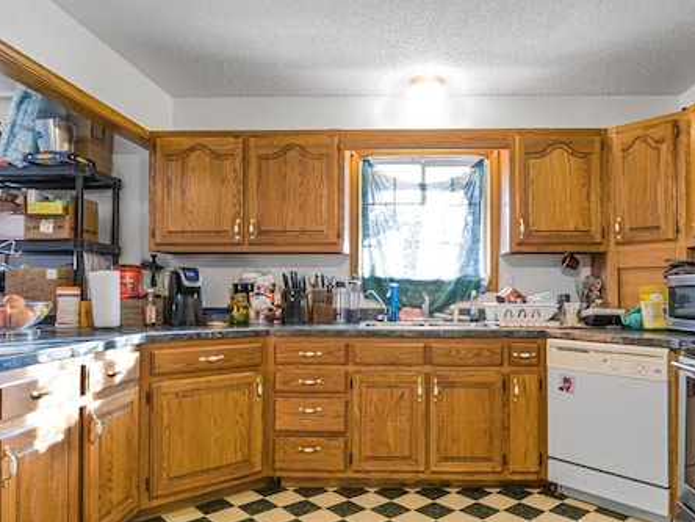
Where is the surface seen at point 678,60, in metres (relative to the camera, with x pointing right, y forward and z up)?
(1.94, 2.63, 1.17)

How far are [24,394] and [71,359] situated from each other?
238 mm

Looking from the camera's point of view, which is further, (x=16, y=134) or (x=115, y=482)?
(x=16, y=134)

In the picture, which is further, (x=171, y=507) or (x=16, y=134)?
(x=16, y=134)

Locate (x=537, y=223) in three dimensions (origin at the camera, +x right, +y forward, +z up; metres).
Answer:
(1.20, 2.89, 0.24)

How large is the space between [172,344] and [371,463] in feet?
3.99

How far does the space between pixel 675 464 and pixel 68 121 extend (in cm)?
372

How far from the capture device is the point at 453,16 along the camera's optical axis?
2.31 metres

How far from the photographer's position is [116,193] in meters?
3.38

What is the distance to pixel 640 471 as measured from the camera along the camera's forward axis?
2.07 metres

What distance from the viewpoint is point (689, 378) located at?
5.81 feet

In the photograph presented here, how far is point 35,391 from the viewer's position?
1722 mm

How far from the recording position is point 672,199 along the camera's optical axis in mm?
2548

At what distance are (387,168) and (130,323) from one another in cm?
194

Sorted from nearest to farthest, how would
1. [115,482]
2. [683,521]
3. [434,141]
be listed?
[683,521], [115,482], [434,141]

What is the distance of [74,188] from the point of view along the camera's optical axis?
3306 millimetres

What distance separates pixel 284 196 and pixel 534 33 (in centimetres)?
171

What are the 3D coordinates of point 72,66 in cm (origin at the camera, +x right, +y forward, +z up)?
(-134, 256, 95)

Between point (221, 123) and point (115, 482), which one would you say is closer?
point (115, 482)

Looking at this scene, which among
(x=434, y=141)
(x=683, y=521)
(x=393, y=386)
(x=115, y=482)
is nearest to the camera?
(x=683, y=521)

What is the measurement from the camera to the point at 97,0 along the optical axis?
7.86ft

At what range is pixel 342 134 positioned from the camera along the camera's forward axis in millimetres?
3106

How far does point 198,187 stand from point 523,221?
6.84ft
